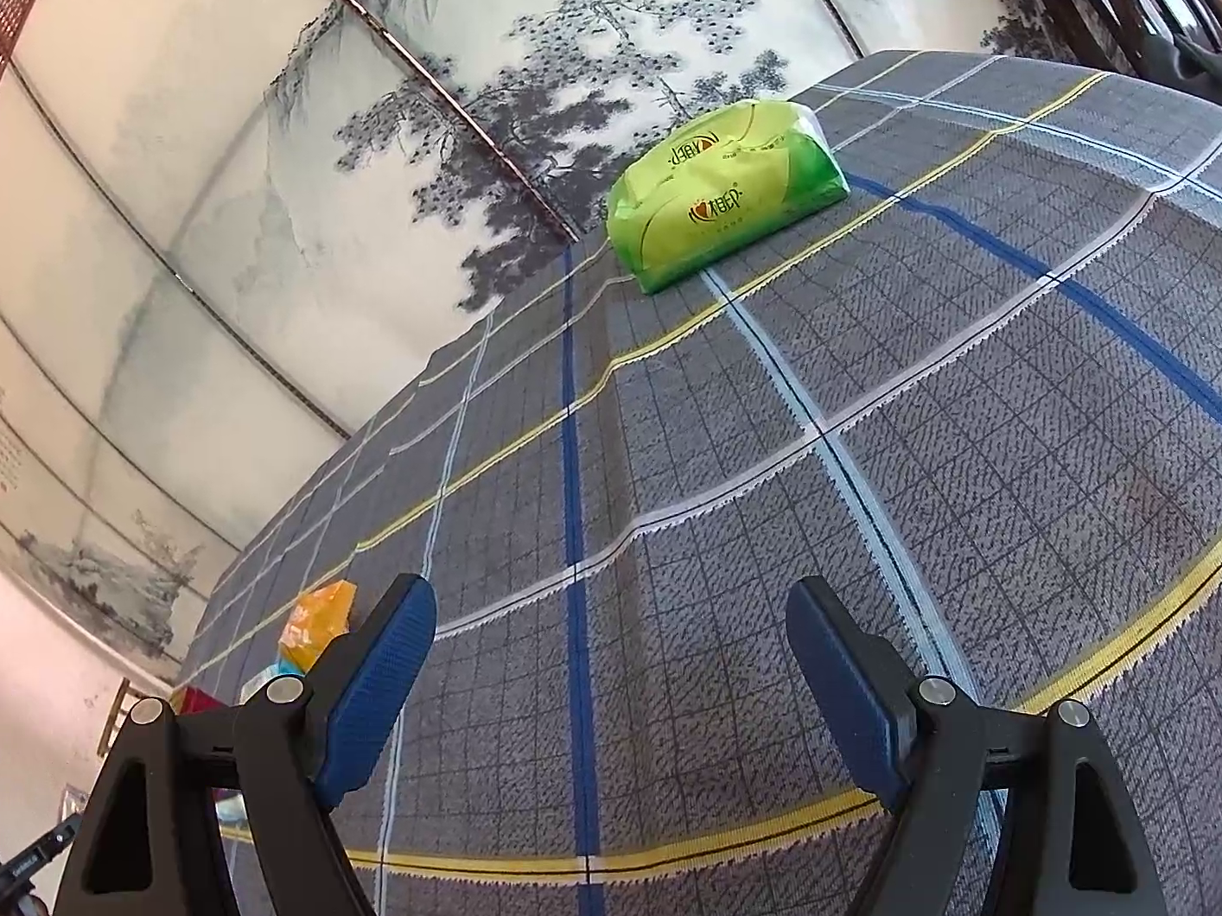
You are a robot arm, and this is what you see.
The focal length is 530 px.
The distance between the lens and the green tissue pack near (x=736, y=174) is 250 millimetres.
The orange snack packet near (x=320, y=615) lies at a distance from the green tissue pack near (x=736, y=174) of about 339 millimetres.
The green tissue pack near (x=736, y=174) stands 59 millimetres high.
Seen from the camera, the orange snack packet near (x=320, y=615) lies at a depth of 267 millimetres.
